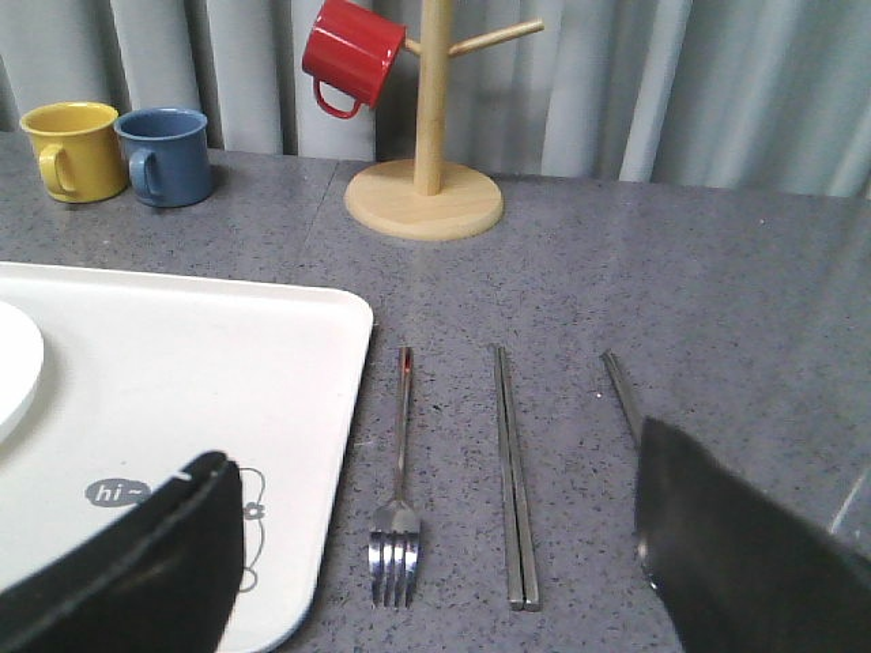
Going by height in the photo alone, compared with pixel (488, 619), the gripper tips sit higher.
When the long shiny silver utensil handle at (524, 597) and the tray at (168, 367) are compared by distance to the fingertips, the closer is the long shiny silver utensil handle.
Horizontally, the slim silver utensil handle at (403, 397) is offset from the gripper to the left.
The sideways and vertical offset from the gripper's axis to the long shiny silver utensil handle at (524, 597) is 39 mm to the right and 165 mm down.
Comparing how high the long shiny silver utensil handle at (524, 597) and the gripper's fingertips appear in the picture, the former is lower.
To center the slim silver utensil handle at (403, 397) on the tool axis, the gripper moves 22 mm to the left and 125 mm down.
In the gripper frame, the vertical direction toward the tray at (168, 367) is down.
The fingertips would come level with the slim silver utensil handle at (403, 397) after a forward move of 272 mm.
